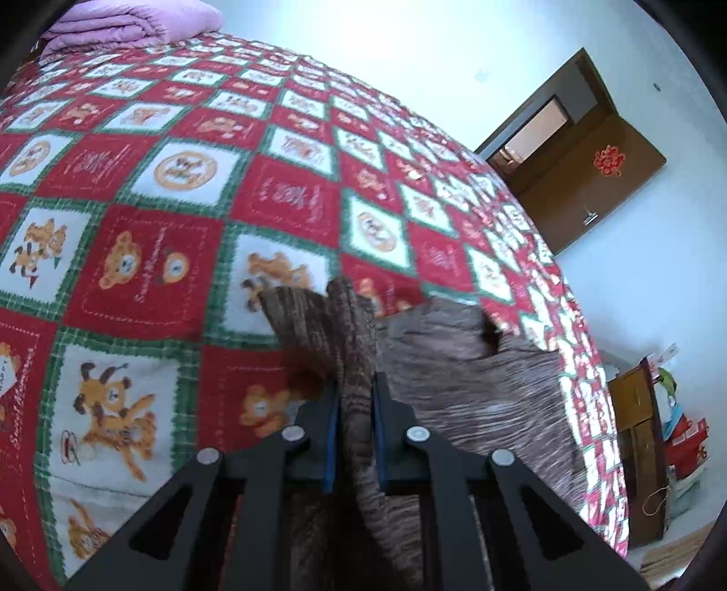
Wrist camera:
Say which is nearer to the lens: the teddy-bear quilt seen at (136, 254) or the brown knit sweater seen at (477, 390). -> The teddy-bear quilt
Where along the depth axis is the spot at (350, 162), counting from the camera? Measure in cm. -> Approximately 32.2 cm
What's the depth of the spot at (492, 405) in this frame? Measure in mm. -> Approximately 216 mm
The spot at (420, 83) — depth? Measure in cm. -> Approximately 137.0 cm
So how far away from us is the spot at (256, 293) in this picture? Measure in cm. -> Approximately 16.8 cm
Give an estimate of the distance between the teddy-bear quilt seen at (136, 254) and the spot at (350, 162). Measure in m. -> Approximately 0.277 m
